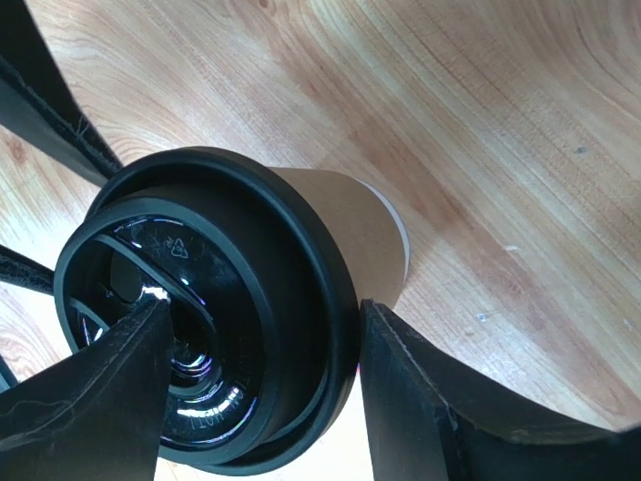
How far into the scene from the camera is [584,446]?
4.3 cm

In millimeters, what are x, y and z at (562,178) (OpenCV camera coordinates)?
(77, -20, 196)

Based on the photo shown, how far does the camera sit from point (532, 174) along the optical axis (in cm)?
19.9

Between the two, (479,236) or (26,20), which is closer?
(26,20)

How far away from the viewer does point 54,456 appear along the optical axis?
0.217 ft

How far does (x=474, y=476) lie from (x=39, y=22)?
0.298m

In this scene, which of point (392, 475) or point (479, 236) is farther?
point (479, 236)

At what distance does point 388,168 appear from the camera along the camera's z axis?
0.720 ft

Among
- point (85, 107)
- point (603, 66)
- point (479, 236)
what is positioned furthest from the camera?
point (85, 107)

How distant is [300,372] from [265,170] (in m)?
0.049

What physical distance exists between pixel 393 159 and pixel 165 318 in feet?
0.375

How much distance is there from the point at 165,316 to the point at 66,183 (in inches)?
7.47

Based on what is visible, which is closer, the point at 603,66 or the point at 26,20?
the point at 26,20

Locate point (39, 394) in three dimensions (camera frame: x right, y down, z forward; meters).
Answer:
(-0.042, 0.023, 0.084)

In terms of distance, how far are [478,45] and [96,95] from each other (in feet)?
0.575

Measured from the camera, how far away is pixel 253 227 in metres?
0.135

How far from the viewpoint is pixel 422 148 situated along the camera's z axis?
213mm

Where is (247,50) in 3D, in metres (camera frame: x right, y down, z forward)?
(-0.030, -0.076, 0.235)

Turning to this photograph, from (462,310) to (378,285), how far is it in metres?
0.059

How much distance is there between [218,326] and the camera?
136 mm

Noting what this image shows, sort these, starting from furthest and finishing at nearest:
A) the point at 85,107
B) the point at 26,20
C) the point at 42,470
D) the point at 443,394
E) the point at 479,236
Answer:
1. the point at 85,107
2. the point at 479,236
3. the point at 26,20
4. the point at 443,394
5. the point at 42,470

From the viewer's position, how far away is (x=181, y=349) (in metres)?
0.142

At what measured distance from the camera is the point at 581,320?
0.201 metres
